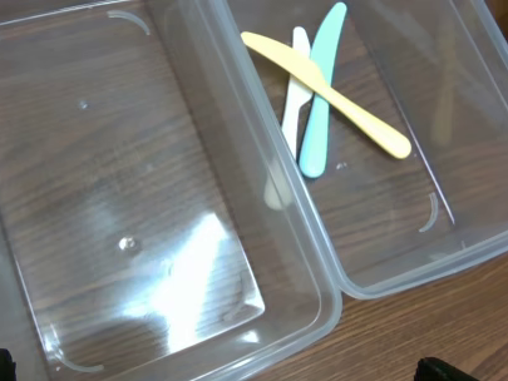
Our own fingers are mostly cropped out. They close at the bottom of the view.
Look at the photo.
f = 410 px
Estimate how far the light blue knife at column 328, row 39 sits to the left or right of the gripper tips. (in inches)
right: 3.9
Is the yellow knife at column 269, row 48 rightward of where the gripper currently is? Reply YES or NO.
YES
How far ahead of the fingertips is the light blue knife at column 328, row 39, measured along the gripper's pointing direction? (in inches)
13.0
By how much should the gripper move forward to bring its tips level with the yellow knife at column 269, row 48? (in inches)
11.9
